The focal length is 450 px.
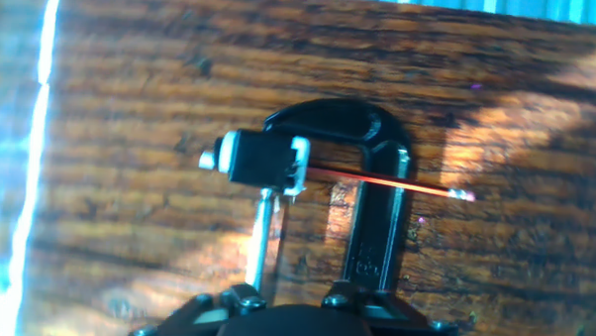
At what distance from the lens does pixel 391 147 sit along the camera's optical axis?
15.72 inches

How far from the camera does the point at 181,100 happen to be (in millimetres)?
416

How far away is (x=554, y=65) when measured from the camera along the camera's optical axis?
1.342 feet

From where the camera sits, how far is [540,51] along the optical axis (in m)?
0.41

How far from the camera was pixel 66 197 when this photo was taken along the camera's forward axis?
16.64 inches

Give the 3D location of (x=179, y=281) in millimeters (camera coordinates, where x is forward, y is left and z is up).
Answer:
(428, 112, -108)

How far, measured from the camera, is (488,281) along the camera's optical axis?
422mm

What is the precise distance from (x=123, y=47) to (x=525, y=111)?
0.37m

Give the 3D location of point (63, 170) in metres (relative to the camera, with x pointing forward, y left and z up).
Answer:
(0.421, 0.218, -0.003)

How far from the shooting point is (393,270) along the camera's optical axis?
1.358ft

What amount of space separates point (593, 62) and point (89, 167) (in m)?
0.47

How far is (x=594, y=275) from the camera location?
42.0cm

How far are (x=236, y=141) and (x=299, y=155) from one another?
0.161ft

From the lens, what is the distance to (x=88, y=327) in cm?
43.2

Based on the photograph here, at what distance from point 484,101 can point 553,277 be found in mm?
177

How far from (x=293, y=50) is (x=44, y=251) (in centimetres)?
30.1

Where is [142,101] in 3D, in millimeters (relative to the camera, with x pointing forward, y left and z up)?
(416, 144, 61)

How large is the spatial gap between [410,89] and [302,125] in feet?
0.35
